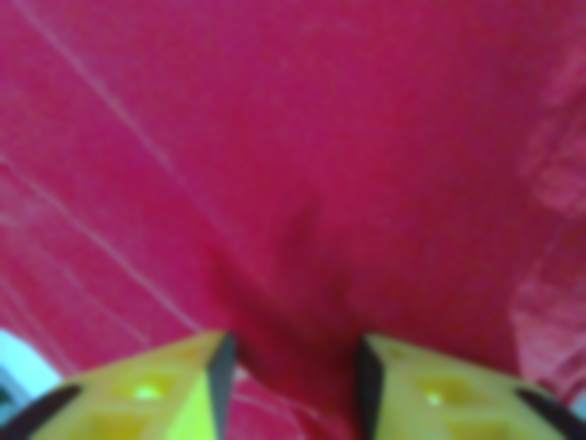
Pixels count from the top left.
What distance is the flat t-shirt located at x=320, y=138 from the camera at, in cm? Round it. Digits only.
8
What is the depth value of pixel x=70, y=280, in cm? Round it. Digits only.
15
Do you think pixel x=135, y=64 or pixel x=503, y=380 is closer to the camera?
pixel x=503, y=380
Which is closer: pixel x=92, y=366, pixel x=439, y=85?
pixel x=439, y=85
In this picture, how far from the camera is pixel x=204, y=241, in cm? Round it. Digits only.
10
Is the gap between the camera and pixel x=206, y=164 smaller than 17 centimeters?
Yes.
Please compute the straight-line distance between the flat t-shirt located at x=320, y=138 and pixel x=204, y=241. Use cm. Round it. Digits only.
5
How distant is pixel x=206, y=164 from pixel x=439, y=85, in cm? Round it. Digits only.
6
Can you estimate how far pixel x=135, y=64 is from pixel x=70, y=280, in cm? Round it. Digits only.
10
